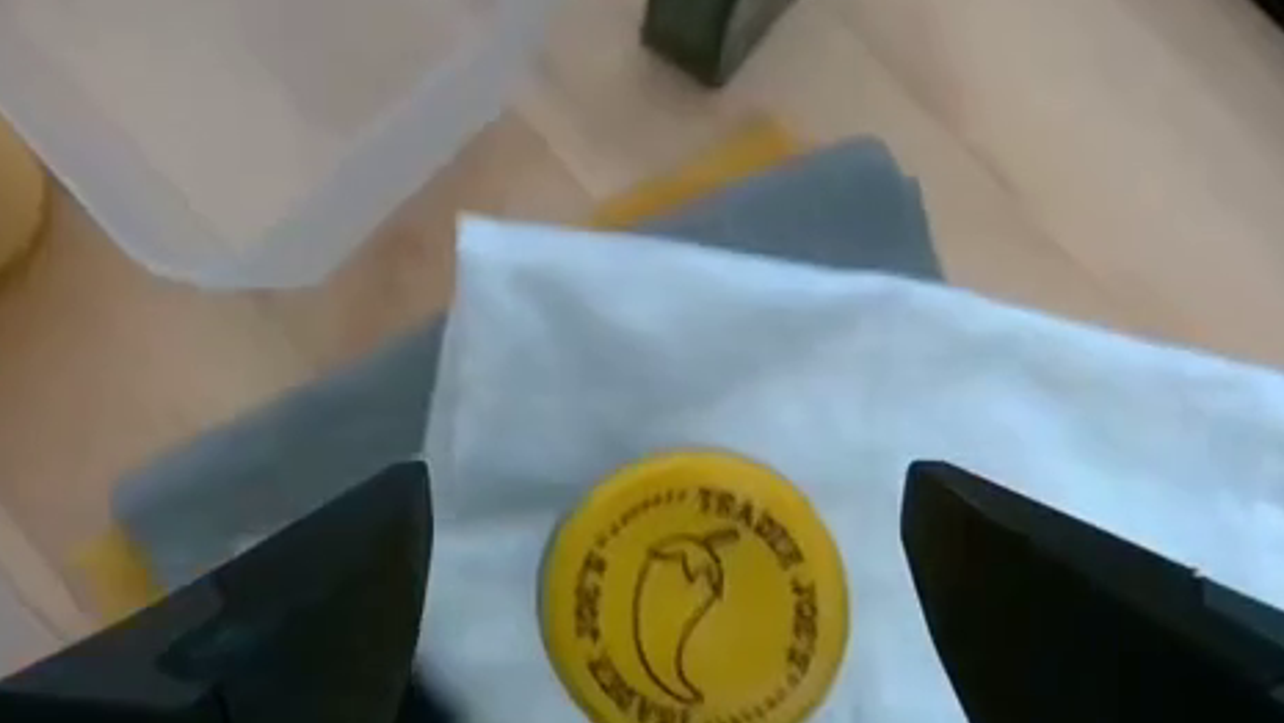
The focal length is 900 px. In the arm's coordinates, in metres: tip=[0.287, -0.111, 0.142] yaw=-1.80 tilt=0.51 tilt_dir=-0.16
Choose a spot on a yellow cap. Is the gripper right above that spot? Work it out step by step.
Yellow cap: at (697, 602)
Where the gripper would land: (663, 505)
Gap right in the picture ≈ 0.005 m
Gap up in the picture ≈ -0.013 m
Picture right, in the arm's axes = (cos(yaw), sin(yaw)) = (cos(-1.80), sin(-1.80)) = (-0.227, -0.974)
Picture up, in the arm's axes = (-sin(yaw), cos(yaw)) = (0.974, -0.227)
Move = gap right × picture right + gap up × picture up = 0.005 × (-0.227, -0.974) + (-0.013) × (0.974, -0.227) = (-0.014, -0.002) m
Target = tip + move = (0.287, -0.111) + (-0.014, -0.002) = (0.273, -0.113) m
Length of the move = √((-0.014)² + (-0.002)²) = 0.014 m
Lined up (within 0.02 m)? 0.014 < 0.02, so yes
